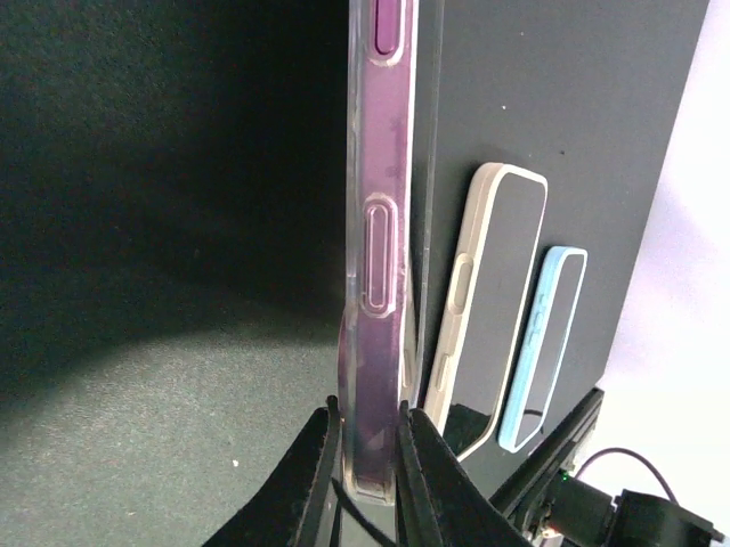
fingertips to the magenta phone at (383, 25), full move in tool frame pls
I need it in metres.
right 0.002, up 0.076, forward 0.006
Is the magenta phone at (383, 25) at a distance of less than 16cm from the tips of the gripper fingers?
Yes.
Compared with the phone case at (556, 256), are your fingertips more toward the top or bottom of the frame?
Bottom.
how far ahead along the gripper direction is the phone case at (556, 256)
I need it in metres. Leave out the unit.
0.202
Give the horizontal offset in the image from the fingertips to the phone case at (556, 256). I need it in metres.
right 0.122
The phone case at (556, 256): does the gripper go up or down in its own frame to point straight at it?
down
